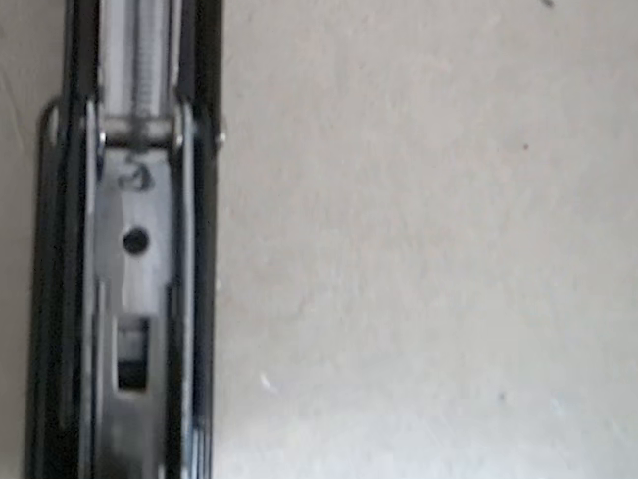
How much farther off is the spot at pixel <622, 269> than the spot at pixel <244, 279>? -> around 23 millimeters
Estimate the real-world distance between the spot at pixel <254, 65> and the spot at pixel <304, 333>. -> around 48 millimeters
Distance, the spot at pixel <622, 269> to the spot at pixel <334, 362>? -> around 56 millimeters
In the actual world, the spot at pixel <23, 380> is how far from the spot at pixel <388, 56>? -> around 89 millimeters
